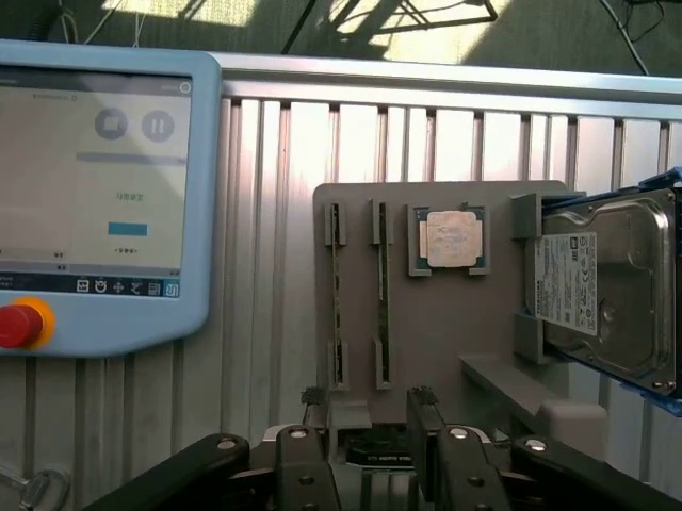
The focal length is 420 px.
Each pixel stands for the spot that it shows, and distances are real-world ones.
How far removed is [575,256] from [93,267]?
328mm

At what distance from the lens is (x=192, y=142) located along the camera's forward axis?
0.30 metres

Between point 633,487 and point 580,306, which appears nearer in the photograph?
point 633,487

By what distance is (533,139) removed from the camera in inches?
13.56

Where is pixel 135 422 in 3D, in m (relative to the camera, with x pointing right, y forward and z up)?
(-0.164, 0.335, -0.130)

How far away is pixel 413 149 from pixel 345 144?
5.6 centimetres

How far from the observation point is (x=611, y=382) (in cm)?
34.9

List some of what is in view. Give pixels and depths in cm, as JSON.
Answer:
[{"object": "CPU", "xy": [451, 236], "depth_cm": 32.3}, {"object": "ram", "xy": [383, 293], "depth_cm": 32.5}, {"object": "hard drive", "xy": [607, 293], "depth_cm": 23.4}, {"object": "pendant", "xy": [96, 192], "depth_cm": 30.1}, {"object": "tray", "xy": [426, 341], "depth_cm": 33.7}]

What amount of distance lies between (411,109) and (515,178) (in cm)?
10.2

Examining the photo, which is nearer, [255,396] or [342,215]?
[342,215]

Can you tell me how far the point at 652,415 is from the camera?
1.149 feet

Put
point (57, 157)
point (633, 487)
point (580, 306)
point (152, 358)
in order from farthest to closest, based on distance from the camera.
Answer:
point (152, 358) → point (57, 157) → point (580, 306) → point (633, 487)

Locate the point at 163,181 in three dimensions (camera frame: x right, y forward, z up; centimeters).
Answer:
(-12.7, 30.2, 5.7)

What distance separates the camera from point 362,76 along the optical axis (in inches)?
13.33

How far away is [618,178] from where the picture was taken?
348mm

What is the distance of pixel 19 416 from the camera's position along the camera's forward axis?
13.14 inches

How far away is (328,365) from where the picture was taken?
32.4 centimetres

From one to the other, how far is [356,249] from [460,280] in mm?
87
